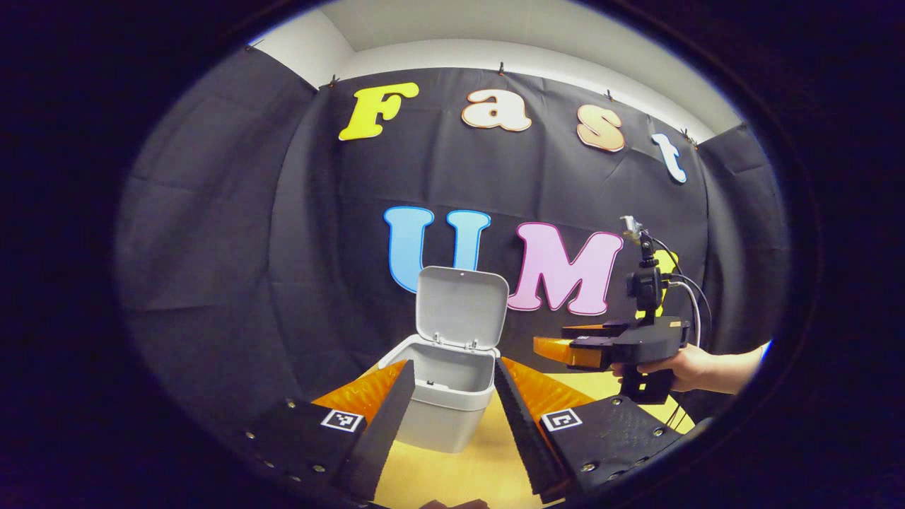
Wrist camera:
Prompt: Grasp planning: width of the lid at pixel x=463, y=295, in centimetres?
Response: About 19.9 centimetres, judging by the image.

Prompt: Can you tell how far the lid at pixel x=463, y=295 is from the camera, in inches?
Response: The lid at pixel x=463, y=295 sits about 18.7 inches away.

